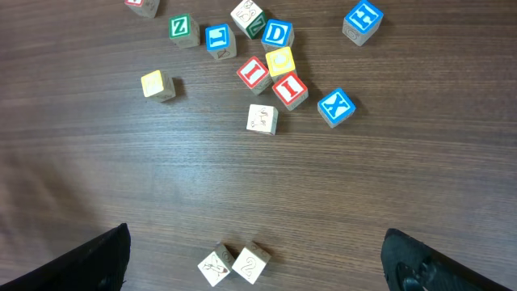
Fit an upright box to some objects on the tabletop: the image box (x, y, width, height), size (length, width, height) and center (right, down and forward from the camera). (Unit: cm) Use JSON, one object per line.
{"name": "wooden letter block", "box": [233, 242, 38, 43], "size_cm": [3.1, 3.0, 3.0], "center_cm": [-0.6, 13.4, 30.5]}
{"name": "wooden letter block", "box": [273, 72, 36, 39], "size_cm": [3.2, 3.1, 3.1], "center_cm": [4.0, -6.1, 31.1]}
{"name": "wooden letter block", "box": [198, 244, 36, 43], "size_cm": [3.2, 3.1, 3.0], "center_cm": [-4.7, 14.1, 31.4]}
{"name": "wooden letter block", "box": [246, 104, 32, 31], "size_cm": [3.2, 3.1, 3.0], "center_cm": [0.7, -2.9, 31.6]}
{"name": "wooden letter block", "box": [262, 19, 33, 33], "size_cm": [3.3, 3.1, 3.1], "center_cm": [2.6, -12.8, 32.0]}
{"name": "wooden letter block", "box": [237, 57, 35, 38], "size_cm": [3.3, 3.0, 3.1], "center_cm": [-0.2, -8.3, 32.3]}
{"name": "wooden letter block", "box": [205, 23, 32, 37], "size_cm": [3.3, 3.2, 3.1], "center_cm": [-4.5, -13.1, 33.7]}
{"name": "wooden letter block", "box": [169, 14, 31, 34], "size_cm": [3.2, 3.1, 3.1], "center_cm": [-9.7, -15.2, 35.1]}
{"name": "wooden letter block", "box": [141, 70, 34, 32], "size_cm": [3.3, 3.3, 3.0], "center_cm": [-13.3, -7.8, 35.3]}

